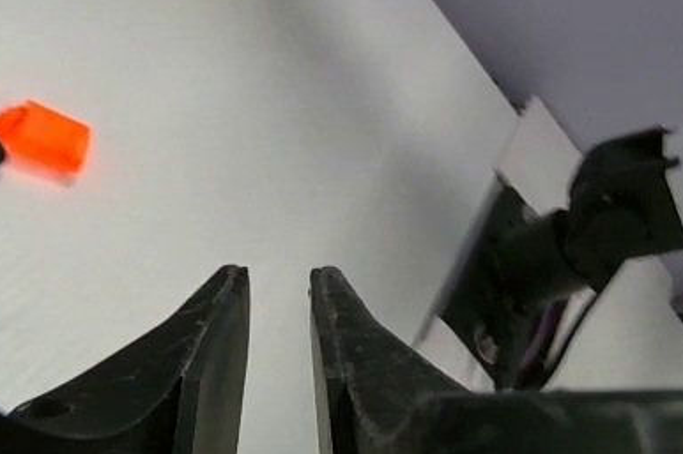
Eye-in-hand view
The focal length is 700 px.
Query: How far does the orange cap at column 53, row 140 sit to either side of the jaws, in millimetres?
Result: 105 mm left
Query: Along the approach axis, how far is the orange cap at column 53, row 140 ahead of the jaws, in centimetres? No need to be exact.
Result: ~13 cm
